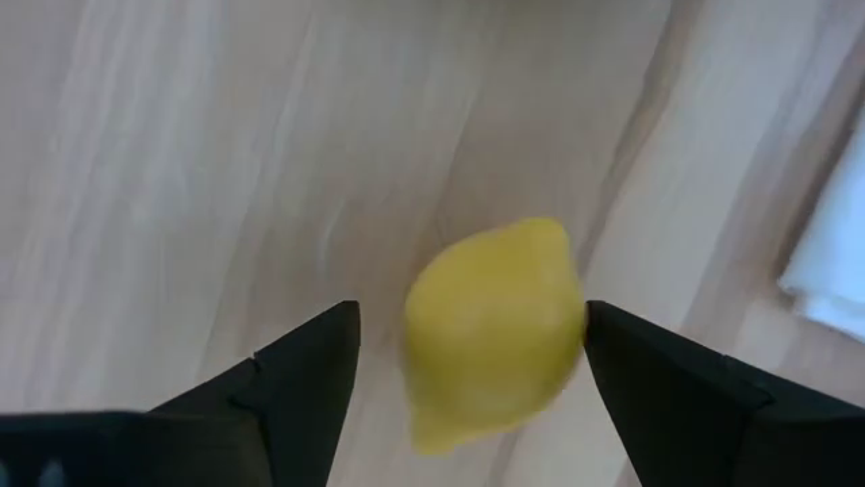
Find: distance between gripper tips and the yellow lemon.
1.3 cm

